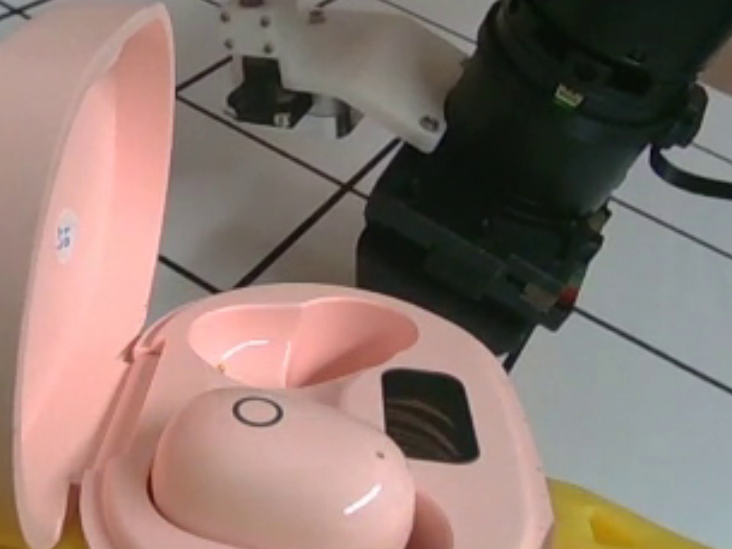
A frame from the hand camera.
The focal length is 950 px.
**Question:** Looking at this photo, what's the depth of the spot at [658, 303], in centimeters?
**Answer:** 43.2

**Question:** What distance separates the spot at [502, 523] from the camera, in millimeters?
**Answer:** 77

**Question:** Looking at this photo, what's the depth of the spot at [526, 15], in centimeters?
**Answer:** 25.3

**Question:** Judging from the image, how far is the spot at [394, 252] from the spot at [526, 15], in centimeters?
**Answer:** 8.6

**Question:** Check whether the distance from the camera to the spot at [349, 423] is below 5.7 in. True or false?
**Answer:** True.

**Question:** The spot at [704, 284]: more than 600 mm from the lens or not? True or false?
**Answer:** False.

